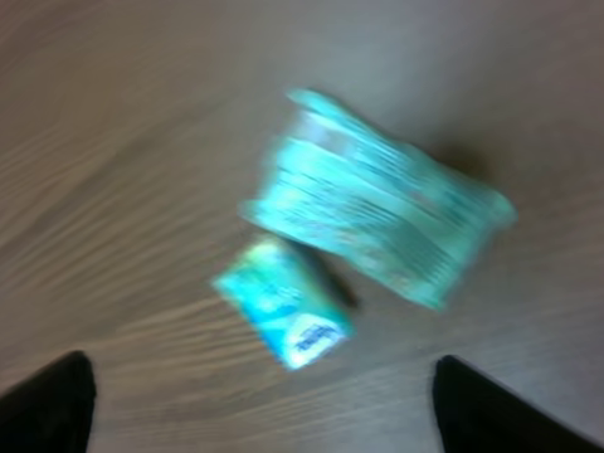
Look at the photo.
| pixel (57, 169) distance to camera | 27.9 centimeters |
| pixel (78, 311) range from camera | 30.9 centimeters |
| real distance the box @ (283, 302) to the packet @ (384, 195) | 8.2 centimeters |
| less depth (pixel (144, 350) vs pixel (251, 223)) | Pixel (251, 223) |
